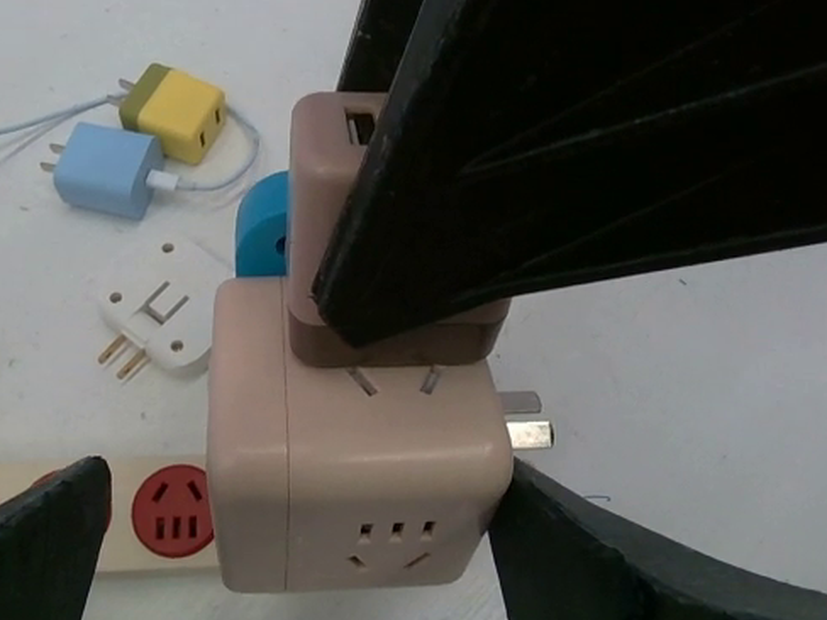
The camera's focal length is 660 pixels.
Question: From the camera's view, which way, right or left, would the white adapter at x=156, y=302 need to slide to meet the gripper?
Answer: Right.

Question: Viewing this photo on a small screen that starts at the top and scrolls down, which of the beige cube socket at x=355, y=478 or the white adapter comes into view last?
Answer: The beige cube socket.

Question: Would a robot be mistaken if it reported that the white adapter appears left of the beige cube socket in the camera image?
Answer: No.

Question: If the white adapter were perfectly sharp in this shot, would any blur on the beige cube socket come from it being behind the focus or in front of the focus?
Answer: In front of the focus.

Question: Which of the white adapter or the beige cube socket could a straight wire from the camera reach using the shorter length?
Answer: The beige cube socket.

